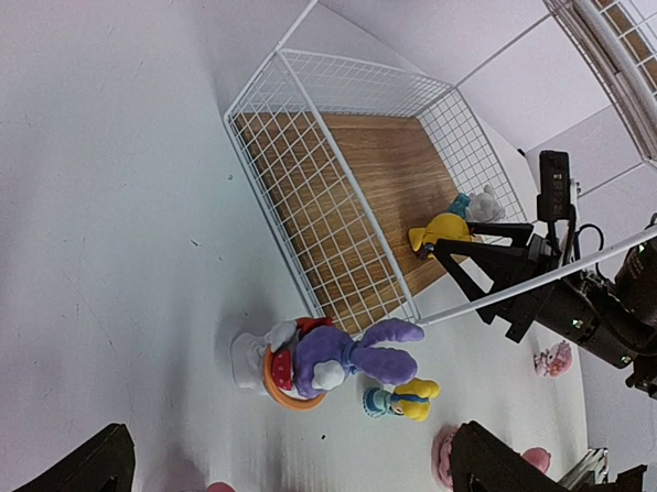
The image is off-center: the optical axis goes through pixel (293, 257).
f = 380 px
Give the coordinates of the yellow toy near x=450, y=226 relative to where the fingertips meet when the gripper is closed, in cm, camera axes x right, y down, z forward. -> (13.5, -8.0, 21.0)
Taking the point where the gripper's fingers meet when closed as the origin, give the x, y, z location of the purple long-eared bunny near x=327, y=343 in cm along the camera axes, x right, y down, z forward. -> (1.7, -1.2, 8.2)
